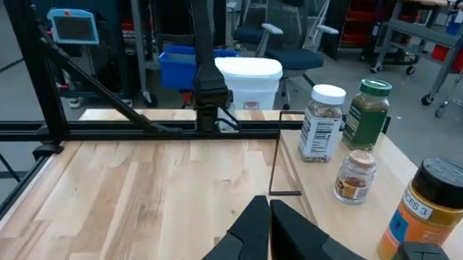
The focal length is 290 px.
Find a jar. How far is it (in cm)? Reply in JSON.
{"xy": [356, 175], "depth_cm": 34.1}
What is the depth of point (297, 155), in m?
0.452
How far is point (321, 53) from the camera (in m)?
4.643
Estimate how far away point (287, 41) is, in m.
2.934
